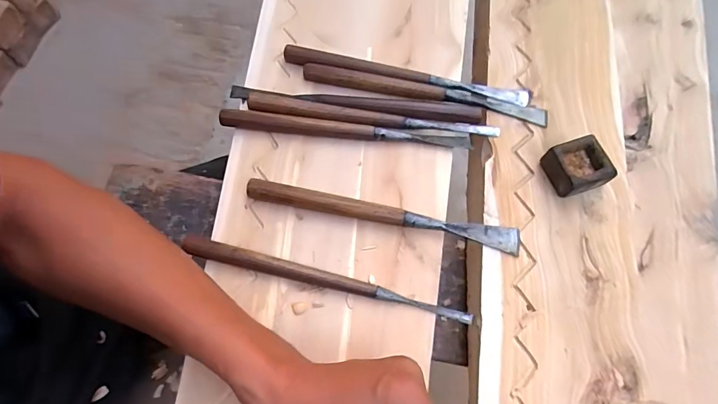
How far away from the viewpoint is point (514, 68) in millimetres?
453

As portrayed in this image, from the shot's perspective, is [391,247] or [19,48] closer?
[391,247]

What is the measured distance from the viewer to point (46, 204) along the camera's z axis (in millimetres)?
282

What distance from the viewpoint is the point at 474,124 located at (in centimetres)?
42.2

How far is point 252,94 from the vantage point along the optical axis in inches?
16.69

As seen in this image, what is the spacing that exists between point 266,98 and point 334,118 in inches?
2.88

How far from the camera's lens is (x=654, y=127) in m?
0.424

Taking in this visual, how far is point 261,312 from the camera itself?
35.3 centimetres

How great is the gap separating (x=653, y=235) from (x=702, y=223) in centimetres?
5.3

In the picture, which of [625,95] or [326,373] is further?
[625,95]

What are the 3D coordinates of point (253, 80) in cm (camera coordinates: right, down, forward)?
(-11.4, -13.1, 44.4)

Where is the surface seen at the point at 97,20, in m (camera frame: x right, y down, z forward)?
(-0.813, -0.563, 1.278)

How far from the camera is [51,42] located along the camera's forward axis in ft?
3.883

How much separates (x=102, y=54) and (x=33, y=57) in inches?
6.97

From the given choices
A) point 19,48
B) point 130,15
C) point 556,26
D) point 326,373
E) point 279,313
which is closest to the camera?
point 326,373

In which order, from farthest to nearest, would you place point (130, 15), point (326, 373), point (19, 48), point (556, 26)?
point (130, 15)
point (19, 48)
point (556, 26)
point (326, 373)

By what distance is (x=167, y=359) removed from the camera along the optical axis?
1.467 feet

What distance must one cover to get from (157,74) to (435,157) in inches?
40.87

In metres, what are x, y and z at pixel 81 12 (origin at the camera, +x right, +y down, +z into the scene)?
(-0.890, -0.607, 1.318)

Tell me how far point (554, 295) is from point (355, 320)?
174 mm

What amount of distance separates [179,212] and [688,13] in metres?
0.626

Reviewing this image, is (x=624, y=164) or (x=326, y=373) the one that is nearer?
(x=326, y=373)

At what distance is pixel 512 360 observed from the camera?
33.7 cm
